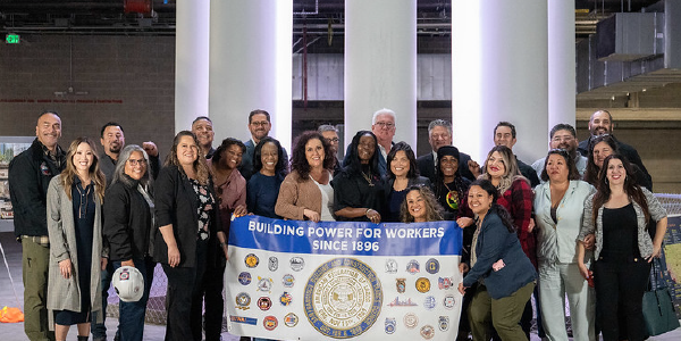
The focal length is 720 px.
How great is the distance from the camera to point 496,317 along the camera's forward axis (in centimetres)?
510

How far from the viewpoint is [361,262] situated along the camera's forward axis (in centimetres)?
546

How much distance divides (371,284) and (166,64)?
1683 centimetres

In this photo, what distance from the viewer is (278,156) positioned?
5707mm

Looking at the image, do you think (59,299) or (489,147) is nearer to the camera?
(59,299)

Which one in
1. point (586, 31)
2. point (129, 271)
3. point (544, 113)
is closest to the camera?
point (129, 271)

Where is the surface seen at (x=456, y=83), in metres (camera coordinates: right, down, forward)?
(1.36, -1.02, 8.42)

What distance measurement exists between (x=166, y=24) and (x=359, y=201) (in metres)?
15.9

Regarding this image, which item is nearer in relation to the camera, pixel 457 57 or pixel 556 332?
pixel 556 332

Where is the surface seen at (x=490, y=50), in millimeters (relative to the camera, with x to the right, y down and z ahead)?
(1609, -1281, 7703)

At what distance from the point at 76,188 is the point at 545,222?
11.6 ft

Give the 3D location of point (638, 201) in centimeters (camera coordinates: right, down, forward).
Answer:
(218, 23, 527)

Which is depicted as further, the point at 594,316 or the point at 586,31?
the point at 586,31

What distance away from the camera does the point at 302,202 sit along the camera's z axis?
5480 mm

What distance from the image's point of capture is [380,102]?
7441 millimetres

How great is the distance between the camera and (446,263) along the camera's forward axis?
17.7 feet

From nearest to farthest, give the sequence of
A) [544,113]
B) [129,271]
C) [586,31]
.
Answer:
[129,271], [544,113], [586,31]

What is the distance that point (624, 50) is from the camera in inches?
584

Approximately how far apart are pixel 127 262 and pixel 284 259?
3.79 feet

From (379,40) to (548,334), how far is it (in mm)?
3406

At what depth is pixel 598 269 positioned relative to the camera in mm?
5312

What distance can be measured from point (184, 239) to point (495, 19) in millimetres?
4271

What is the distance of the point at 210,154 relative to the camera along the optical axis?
6.59 metres
